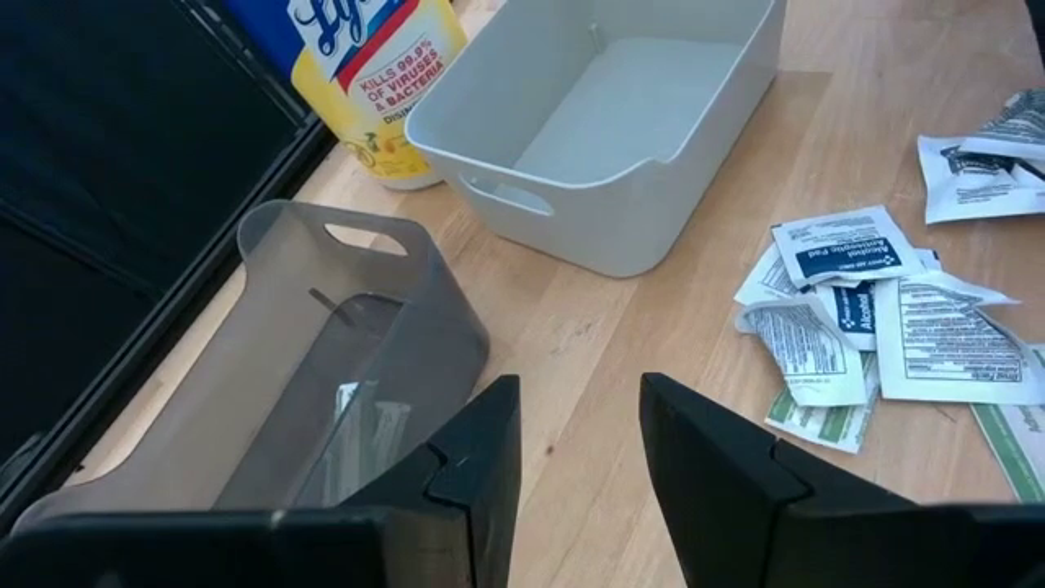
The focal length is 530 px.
What's the grasp width for the white printed packet seen at column 813, row 353? Answer: 2.7 centimeters
Camera-to-white printed packet seen at column 813, row 353 range? Answer: 21.1 centimeters
Estimate the physical length of the white printed packet seen at column 813, row 353 from the picture. Answer: 5.0 centimeters
